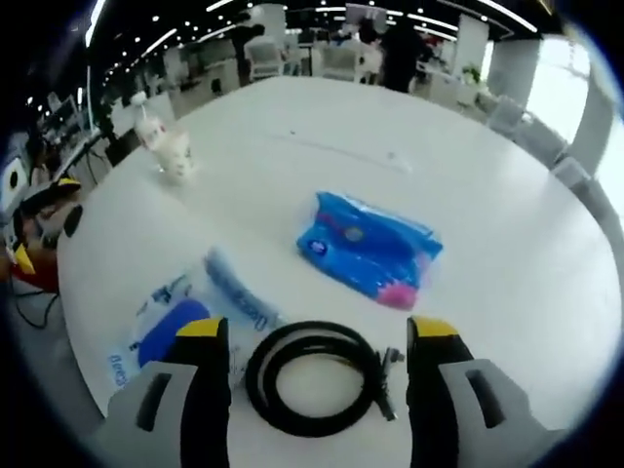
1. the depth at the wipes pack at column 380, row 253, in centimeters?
19.7
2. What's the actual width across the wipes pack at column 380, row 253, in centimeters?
8.0
